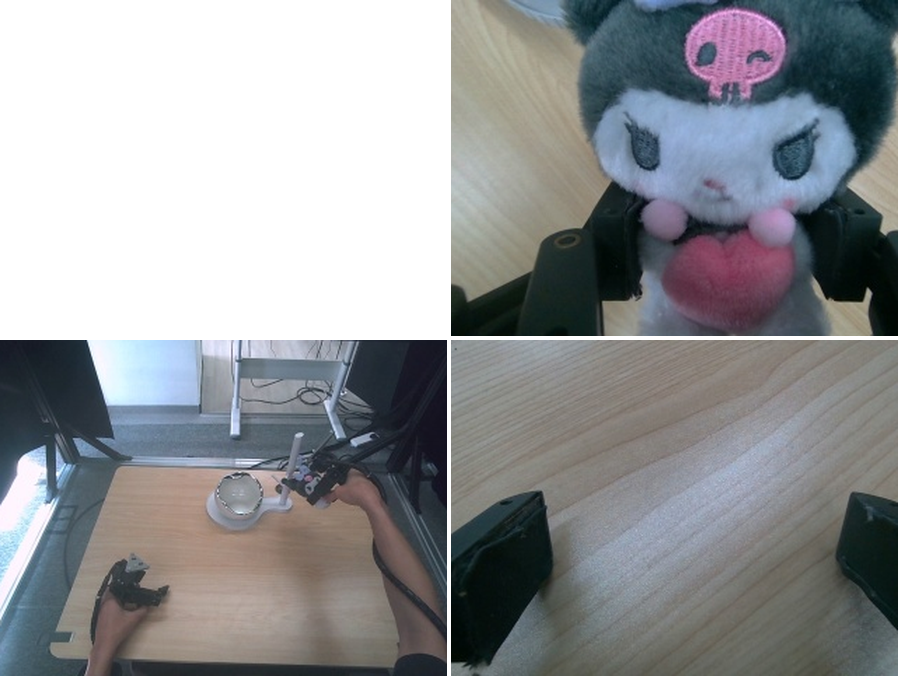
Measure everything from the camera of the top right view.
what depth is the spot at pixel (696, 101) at 6.5 cm
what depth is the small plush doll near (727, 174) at 6.9 cm
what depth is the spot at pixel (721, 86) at 6.3 cm
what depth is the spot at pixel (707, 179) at 7.0 cm
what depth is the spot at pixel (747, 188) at 7.0 cm
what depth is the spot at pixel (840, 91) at 6.2 cm
